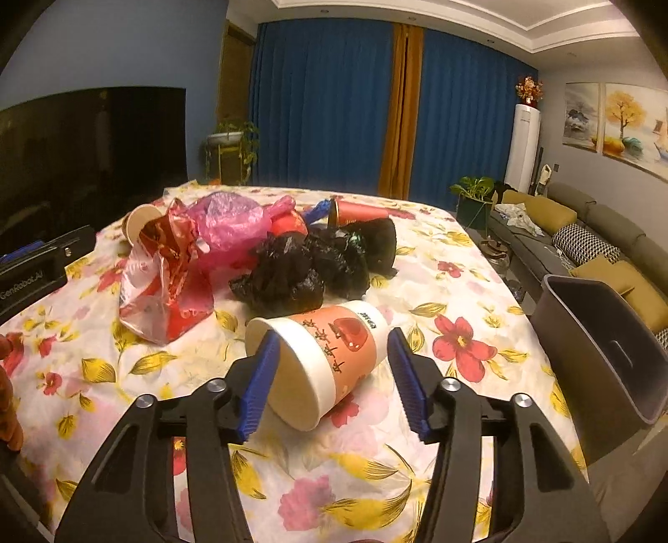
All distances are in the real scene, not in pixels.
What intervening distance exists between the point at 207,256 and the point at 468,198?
1.236m

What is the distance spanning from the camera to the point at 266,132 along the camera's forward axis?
9.096 feet

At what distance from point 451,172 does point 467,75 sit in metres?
1.330

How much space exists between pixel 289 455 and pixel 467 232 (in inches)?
50.69

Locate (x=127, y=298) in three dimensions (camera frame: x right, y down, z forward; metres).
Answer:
(-0.208, 0.024, 0.201)

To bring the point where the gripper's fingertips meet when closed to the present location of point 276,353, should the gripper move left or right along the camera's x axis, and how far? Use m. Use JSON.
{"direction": "left", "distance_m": 0.026}

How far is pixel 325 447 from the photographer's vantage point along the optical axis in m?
0.136

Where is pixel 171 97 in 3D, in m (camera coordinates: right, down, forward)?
(-1.040, -1.143, 1.137)

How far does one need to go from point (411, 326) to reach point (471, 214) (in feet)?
3.671

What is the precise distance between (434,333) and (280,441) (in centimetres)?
17.0

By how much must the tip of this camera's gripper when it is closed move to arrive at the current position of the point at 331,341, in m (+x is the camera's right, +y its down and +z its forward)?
(-0.002, 0.000, 0.009)

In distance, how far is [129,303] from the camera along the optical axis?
19.5 centimetres

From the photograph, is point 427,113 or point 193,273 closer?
point 193,273

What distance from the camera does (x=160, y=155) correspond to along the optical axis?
4.096 ft

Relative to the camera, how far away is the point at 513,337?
22.5cm

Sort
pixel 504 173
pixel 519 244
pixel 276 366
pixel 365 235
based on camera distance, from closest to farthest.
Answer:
pixel 276 366 < pixel 365 235 < pixel 519 244 < pixel 504 173

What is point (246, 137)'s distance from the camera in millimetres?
1985

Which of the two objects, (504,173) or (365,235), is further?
(504,173)

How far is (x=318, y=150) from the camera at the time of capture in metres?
2.851

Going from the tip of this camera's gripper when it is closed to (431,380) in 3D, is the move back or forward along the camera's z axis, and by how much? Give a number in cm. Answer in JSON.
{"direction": "back", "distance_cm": 5.1}

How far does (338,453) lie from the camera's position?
133mm

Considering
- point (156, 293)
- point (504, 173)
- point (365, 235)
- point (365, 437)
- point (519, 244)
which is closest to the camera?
point (365, 437)

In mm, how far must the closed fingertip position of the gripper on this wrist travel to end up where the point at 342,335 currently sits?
17

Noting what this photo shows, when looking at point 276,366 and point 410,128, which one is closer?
point 276,366

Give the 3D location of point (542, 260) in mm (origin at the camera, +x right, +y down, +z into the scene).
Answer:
(1413, -95, 1319)

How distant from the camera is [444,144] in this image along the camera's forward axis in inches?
103.03

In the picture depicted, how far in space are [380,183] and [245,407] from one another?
3.182 m
